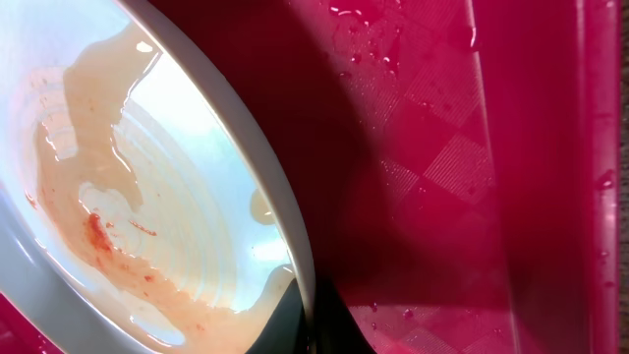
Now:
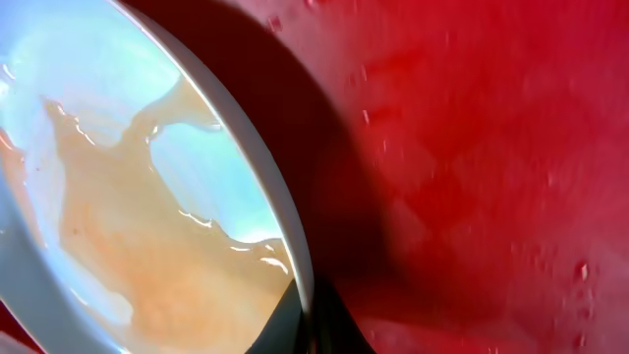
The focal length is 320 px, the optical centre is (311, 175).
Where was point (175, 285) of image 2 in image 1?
[136, 323]
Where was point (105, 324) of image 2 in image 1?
out of view
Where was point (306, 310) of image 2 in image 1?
on the gripper
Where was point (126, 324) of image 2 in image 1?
out of view
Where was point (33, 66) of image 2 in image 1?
out of view
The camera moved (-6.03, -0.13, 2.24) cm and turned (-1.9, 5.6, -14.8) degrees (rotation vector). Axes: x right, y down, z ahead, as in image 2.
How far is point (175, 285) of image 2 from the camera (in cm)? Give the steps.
Same point in image 1: (136, 323)
Lens distortion: small
Without the rotation = (136, 323) rotated by (1.9, -5.6, 14.8) degrees = (62, 264)
Parallax in x = 62 − 175 = -113 px
Pixels from centre = 62 − 311 = -249 px
Depth = (focal length × move right − pixels from centre × move ahead) / parallax = (320 × (-6.03) − (-249) × 2.24) / (-113) = (-1929.6 − (-557.76)) / (-113) = -1371.84 / (-113) = 12.1 cm
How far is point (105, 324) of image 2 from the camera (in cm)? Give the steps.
Same point in image 1: out of view, so can't triangulate
Estimated depth ≈ 14.8 cm
